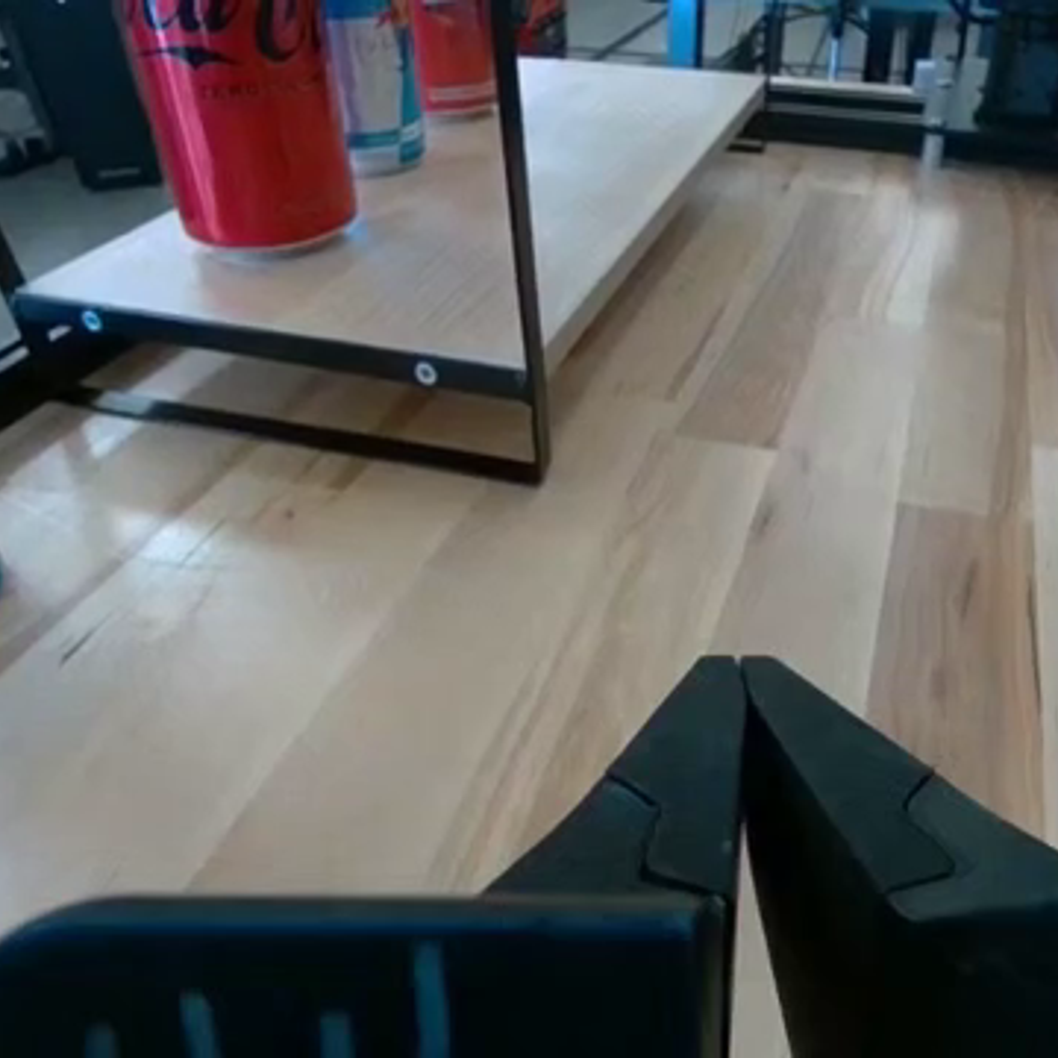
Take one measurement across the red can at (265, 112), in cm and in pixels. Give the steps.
Real span ≈ 6.3 cm
Opposite edges: (155, 134), (334, 100)
Span in the image = √((334 - 155)² + (134 - 100)²) = 182 px
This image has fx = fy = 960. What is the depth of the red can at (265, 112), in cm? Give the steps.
Depth = focal length · real span / span in the image = 960 · 6.3 / 182 = 33.2 cm
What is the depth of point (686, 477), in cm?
32.8
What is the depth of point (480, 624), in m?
0.27
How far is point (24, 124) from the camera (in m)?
3.15
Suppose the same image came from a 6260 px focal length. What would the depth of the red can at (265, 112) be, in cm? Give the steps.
Depth = focal length · real span / span in the image = 6260 · 6.3 / 182 = 216.7 cm
